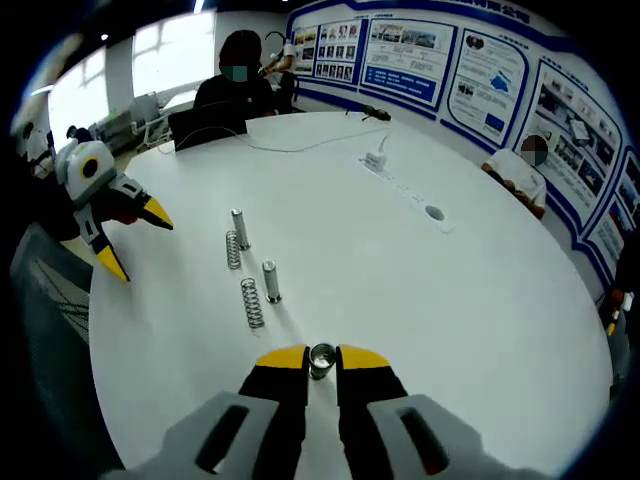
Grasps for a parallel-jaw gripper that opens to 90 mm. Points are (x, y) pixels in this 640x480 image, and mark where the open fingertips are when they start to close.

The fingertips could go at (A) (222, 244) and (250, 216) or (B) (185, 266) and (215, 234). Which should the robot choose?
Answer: A

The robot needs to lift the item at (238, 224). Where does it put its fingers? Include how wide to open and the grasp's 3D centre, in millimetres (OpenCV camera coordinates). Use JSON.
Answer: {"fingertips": [[230, 228], [251, 236]], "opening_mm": 31, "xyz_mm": [-97, -18, 233]}

